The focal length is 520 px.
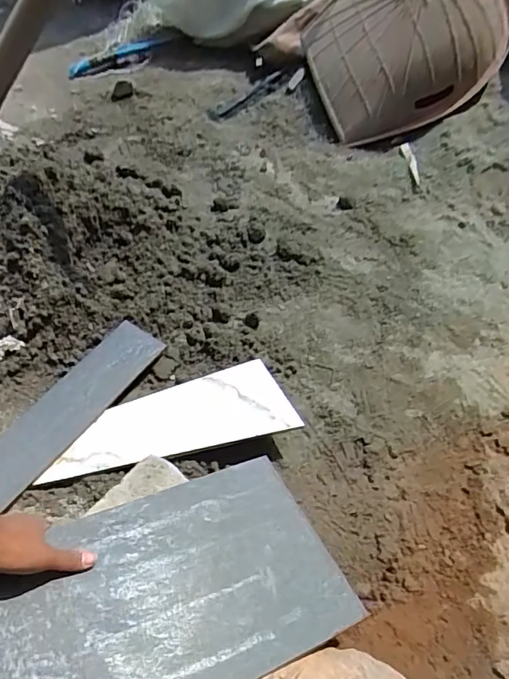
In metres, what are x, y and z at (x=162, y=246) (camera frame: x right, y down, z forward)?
(-0.164, -0.148, 0.956)

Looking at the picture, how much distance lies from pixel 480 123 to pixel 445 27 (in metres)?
0.21

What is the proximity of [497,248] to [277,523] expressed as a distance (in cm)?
87.0

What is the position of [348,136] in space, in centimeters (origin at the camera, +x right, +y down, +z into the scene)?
(21.0, -44.7, 140.1)

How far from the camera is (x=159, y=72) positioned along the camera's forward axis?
1.54 meters

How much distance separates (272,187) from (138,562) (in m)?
0.95

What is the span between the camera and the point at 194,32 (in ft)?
5.36

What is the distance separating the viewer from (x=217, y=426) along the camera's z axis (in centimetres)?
72.7

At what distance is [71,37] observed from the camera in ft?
5.29

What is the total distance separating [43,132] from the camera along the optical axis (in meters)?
1.28

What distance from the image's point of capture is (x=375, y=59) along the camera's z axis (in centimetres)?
138.9

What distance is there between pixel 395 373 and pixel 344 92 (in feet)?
2.56

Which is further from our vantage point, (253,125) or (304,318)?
(253,125)

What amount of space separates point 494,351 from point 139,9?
49.62 inches

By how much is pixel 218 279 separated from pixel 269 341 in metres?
0.16

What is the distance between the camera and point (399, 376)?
2.990ft

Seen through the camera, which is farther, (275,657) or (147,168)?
(147,168)

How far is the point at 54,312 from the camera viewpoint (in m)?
0.80

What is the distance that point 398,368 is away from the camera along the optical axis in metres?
0.92

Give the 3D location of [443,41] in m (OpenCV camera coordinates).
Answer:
(0.387, -0.595, 1.326)

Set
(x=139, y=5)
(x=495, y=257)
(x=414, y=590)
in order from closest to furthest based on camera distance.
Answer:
(x=414, y=590) → (x=495, y=257) → (x=139, y=5)

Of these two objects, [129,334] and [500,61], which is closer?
[129,334]

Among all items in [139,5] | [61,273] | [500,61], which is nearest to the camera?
[61,273]
